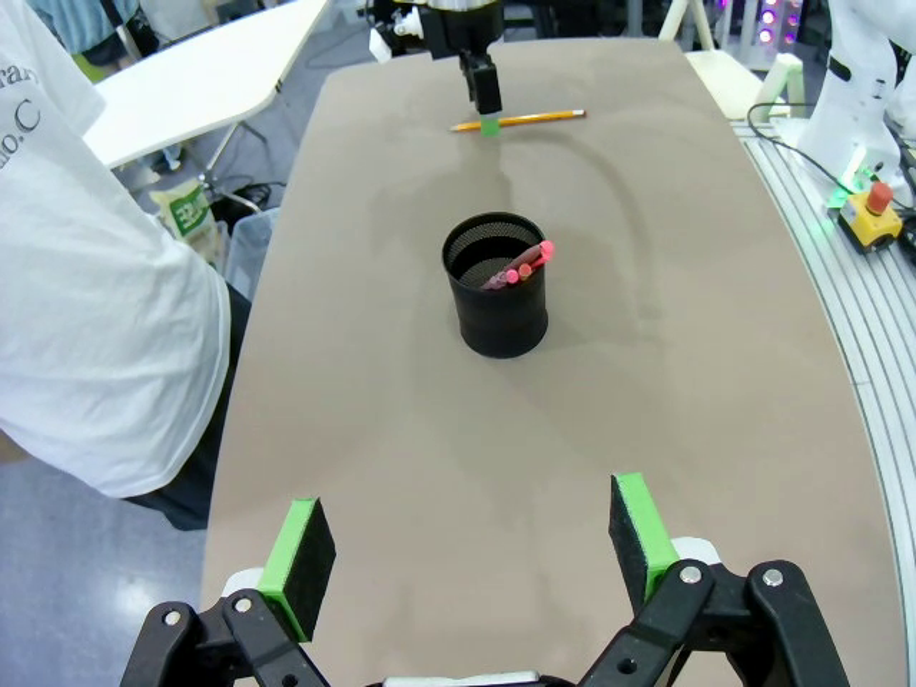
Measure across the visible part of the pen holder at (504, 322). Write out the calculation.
Actual size ≈ 12.4 cm
Edge pixels: (491, 214), (499, 357)
Apparent size = √((499 - 491)² + (357 - 214)²) = 143 px
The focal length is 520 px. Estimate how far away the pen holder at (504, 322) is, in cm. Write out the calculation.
Depth = focal length × actual size / apparent size = 520 × 12.4 / 143 = 45.1 cm
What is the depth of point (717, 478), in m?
0.375
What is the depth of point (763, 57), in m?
2.038
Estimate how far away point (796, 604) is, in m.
0.076
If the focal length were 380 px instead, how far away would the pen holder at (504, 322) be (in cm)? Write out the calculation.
Depth = focal length × actual size / apparent size = 380 × 12.4 / 143 = 33.0 cm
